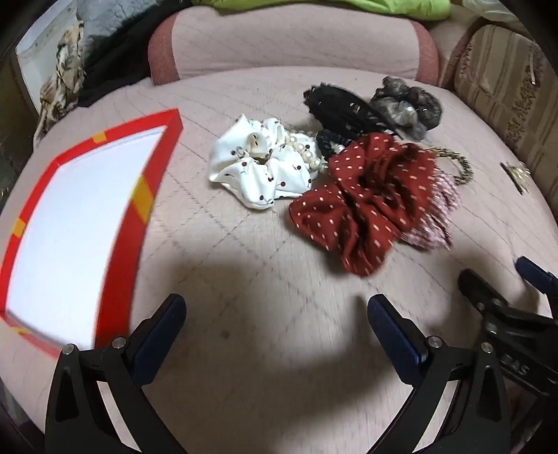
Query: Is the spot at pixel (296, 75) set back farther from the camera than the spot at pixel (182, 323)?
Result: yes
Query: how far is the spot at pixel (155, 105) from the spot at pixel (182, 323) in real life
Result: 34.1 cm
Query: Which is nearer to us in this shot, the spot at pixel (205, 110) or the spot at pixel (161, 78)?
Result: the spot at pixel (205, 110)
Query: For this photo, is the spot at pixel (155, 105) or the spot at pixel (344, 229) closer to the camera?
Result: the spot at pixel (344, 229)
Query: Quick one: depth of the spot at pixel (177, 371)?
Result: 7.8 cm
Query: How far is the spot at pixel (177, 371) from the spot at pixel (161, 78)?
Result: 59.6 cm
